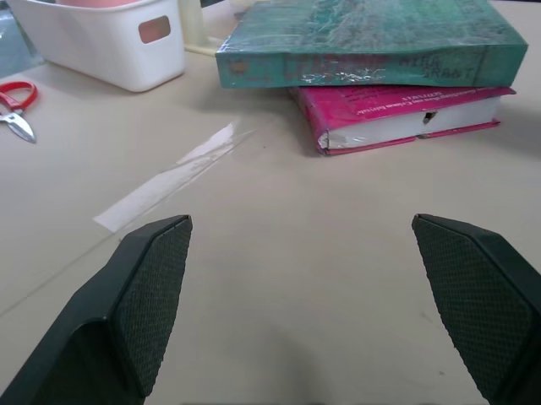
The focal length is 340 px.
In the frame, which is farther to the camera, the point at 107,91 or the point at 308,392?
the point at 107,91

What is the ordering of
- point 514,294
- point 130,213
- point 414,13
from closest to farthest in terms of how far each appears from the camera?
point 514,294 → point 130,213 → point 414,13

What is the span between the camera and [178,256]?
0.089 m

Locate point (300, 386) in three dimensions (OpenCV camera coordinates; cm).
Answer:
(1.2, 7.4, 13.3)

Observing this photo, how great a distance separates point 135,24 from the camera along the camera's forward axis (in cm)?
31.3

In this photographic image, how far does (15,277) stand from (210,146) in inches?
6.23

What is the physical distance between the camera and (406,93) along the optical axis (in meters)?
0.265

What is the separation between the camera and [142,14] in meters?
0.311

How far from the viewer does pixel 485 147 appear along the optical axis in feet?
0.838

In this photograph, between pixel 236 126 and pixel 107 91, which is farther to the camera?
pixel 107 91

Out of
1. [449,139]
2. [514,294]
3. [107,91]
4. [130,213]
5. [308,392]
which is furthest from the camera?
[107,91]

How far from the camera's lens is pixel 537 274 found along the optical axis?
63mm

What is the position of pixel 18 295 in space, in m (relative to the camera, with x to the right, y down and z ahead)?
(-0.137, 0.049, 0.176)

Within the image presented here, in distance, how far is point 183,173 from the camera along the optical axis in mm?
249

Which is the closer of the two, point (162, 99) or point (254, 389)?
point (254, 389)

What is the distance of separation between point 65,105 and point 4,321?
25.9 cm

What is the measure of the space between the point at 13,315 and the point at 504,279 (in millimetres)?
210

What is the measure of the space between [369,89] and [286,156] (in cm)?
9.1

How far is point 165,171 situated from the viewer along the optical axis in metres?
0.252

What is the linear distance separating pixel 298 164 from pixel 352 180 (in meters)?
0.043

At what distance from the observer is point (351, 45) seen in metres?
0.266

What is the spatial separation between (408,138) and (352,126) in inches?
2.15

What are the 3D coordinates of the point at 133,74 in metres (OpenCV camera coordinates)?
(-0.145, -0.138, 0.346)
